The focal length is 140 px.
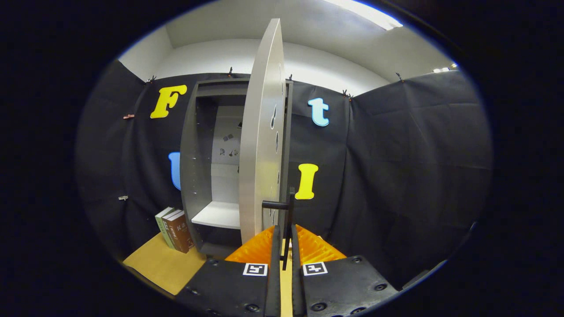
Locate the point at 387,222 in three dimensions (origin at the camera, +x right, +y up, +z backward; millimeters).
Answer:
(657, -432, -689)

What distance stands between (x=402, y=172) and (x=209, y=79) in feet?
4.750

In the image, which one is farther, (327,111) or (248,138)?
(327,111)

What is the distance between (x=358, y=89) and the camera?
118.5cm

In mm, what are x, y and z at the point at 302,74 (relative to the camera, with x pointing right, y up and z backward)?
(150, 903, -1031)

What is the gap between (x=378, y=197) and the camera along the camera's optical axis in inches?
31.51

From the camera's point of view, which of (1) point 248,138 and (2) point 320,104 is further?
(2) point 320,104

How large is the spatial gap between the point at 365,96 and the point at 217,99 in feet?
3.502

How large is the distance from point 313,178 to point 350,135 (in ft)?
1.688

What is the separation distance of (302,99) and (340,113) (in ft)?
1.155

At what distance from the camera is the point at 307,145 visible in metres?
1.070

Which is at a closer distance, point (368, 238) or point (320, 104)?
point (368, 238)

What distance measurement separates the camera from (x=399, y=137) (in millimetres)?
666

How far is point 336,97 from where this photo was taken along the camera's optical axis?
1075 mm

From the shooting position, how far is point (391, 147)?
731mm

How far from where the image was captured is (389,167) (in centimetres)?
74.6

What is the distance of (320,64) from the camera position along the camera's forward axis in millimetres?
1076
